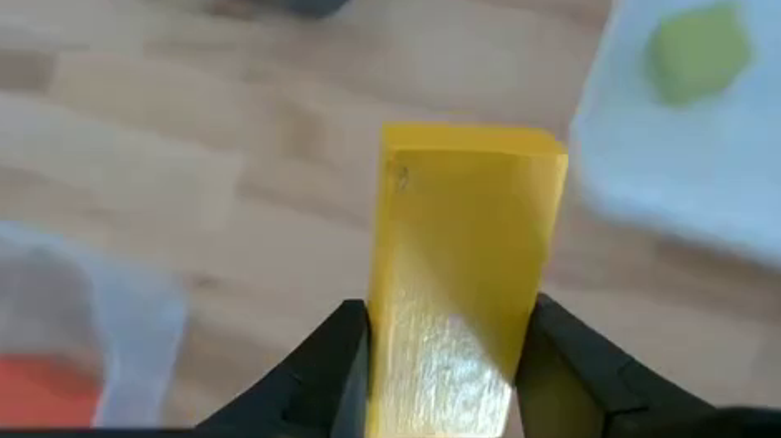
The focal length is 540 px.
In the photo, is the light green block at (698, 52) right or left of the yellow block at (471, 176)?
right

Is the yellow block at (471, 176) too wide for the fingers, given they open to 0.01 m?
Yes.

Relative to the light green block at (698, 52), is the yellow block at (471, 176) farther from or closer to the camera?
closer

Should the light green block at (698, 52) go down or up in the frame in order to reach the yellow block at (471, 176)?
down

